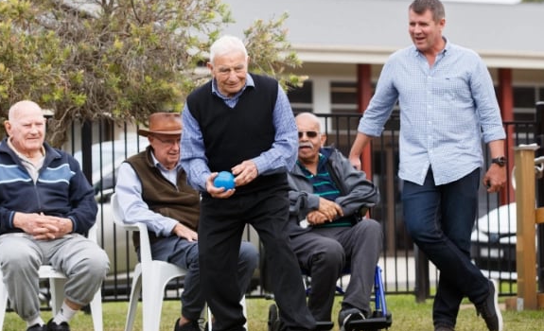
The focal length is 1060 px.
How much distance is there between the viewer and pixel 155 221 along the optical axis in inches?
258

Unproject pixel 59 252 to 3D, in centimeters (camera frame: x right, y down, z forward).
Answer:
(-126, 51, 623)

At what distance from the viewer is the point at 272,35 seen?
777cm

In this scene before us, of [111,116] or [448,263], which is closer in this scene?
[448,263]

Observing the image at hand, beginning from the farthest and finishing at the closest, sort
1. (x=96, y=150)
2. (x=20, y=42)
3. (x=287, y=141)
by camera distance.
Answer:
(x=96, y=150)
(x=20, y=42)
(x=287, y=141)

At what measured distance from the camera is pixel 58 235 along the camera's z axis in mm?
6277

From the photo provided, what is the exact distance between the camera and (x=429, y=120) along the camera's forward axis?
6.38 m

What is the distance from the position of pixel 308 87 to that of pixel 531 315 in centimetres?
1456

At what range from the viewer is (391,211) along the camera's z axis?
16384 mm

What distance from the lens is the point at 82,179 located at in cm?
657

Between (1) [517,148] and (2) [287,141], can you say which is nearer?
(2) [287,141]

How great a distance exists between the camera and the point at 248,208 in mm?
5622

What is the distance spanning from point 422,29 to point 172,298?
323 cm

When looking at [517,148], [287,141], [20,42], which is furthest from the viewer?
[517,148]

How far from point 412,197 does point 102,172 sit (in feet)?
12.1

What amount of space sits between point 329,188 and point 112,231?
12.9 feet

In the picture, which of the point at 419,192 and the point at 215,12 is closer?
the point at 419,192

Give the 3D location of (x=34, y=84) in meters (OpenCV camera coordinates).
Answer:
(-1.54, -0.53, 6.85)

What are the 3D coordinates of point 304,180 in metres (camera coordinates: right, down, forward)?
(0.21, 0.09, 6.80)

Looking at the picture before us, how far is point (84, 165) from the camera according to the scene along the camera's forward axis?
8.40m

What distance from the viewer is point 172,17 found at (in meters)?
7.56

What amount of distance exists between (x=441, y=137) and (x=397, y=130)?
3.20 meters

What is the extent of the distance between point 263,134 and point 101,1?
262 centimetres
